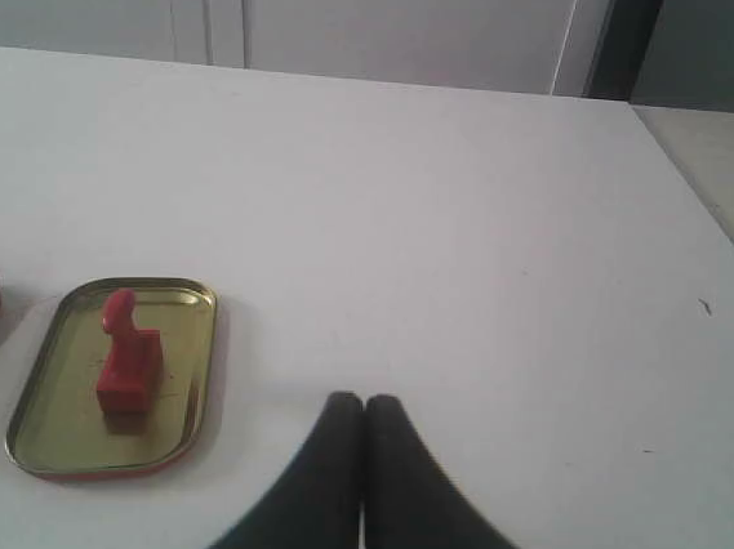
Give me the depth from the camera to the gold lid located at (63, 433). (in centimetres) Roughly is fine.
The gold lid located at (63, 433) sits 31 cm from the camera.
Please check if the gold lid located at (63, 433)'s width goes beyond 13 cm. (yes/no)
No.
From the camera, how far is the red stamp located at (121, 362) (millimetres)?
The depth of the red stamp located at (121, 362) is 319 mm.
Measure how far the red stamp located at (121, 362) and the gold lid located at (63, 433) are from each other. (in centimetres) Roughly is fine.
distance from the red stamp located at (121, 362) to the gold lid located at (63, 433) is roughly 4 cm
